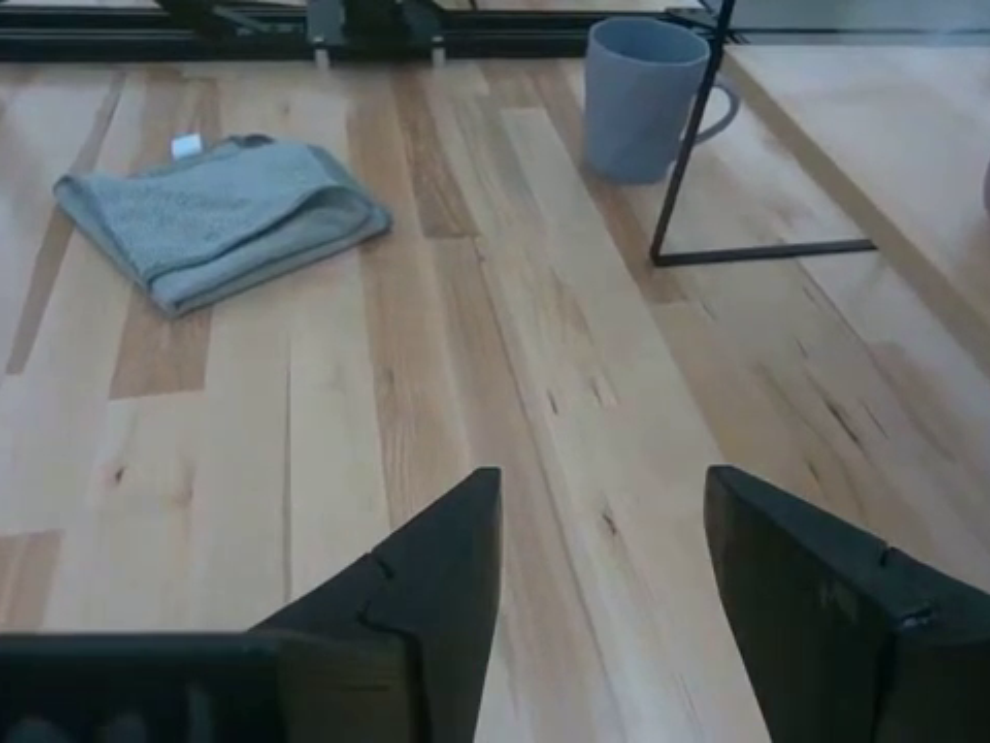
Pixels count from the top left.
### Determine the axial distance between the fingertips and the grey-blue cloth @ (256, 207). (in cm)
35.0 centimetres.

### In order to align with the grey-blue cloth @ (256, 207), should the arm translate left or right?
Left for the grey-blue cloth @ (256, 207).

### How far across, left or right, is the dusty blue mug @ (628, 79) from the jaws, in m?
Best guess: 0.051 metres right.

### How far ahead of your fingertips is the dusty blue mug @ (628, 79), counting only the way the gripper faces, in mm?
414 millimetres forward.

